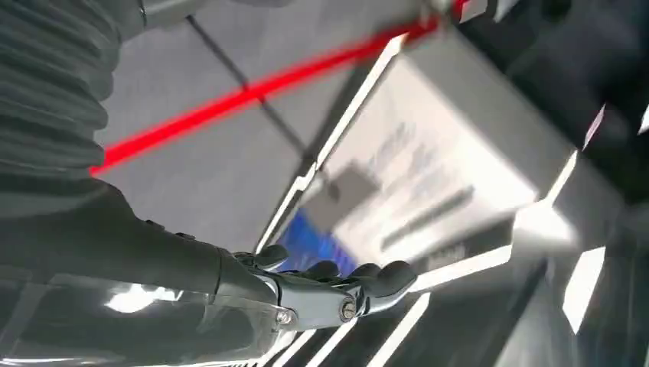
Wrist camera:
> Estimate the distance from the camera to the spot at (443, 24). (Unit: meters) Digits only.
1.22
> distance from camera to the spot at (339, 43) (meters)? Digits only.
2.51
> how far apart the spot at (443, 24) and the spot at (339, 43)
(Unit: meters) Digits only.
1.41
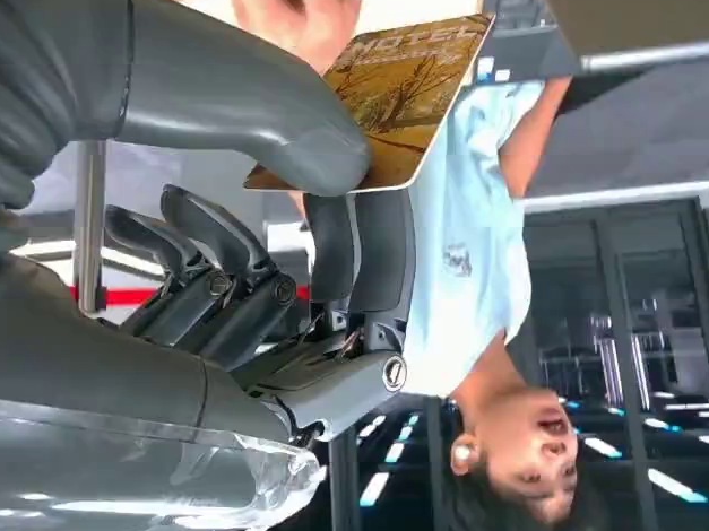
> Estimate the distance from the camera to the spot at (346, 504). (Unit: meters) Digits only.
3.22
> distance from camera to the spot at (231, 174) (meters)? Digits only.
1.19
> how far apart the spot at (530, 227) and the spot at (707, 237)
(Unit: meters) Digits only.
1.20
